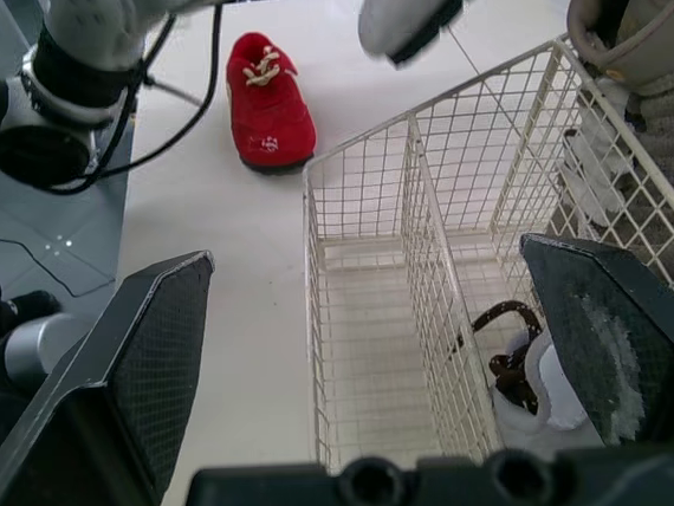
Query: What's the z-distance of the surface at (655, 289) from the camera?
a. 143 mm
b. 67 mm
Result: b
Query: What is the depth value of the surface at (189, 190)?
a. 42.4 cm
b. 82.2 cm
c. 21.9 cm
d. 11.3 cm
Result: a
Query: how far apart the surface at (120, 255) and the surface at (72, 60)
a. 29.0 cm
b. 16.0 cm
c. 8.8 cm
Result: b
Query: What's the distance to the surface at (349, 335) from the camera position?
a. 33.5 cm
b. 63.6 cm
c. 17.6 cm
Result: a
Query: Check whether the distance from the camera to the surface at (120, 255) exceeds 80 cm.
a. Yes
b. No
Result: b
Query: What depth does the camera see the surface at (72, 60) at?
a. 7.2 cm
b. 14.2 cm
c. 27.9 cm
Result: c
